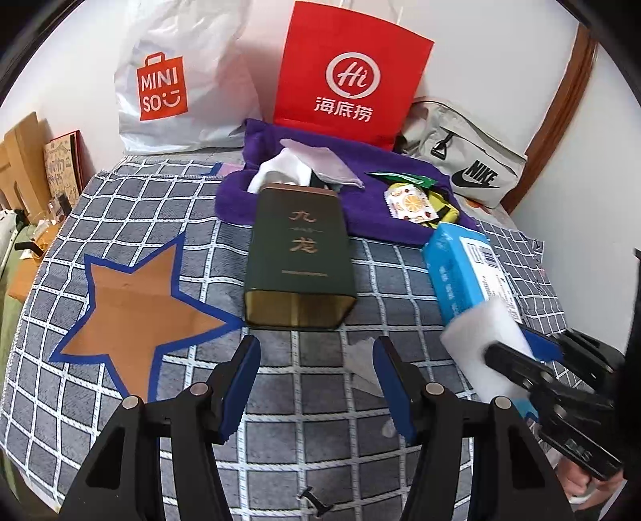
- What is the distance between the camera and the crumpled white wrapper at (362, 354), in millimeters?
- 207 mm
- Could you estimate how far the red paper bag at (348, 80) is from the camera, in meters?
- 0.294 m
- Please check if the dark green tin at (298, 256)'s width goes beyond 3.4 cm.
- Yes
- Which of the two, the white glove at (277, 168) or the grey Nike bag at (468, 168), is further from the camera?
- The grey Nike bag
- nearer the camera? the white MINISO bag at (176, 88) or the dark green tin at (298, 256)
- The dark green tin
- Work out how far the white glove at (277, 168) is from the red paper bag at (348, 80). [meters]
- 0.215 m
